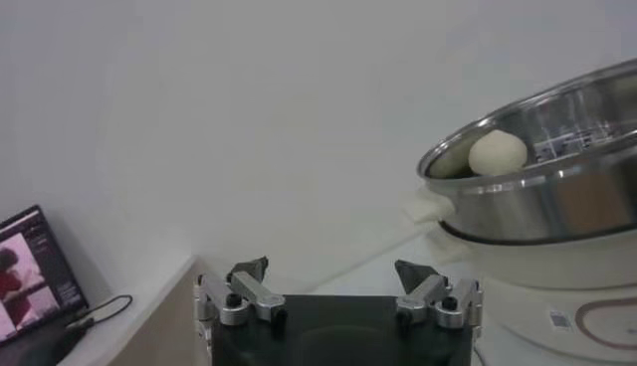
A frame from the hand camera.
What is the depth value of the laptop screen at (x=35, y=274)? 72.2 centimetres.
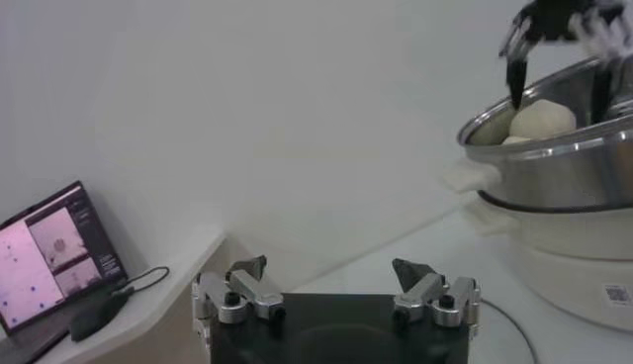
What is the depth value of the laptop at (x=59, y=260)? 77.3 centimetres.
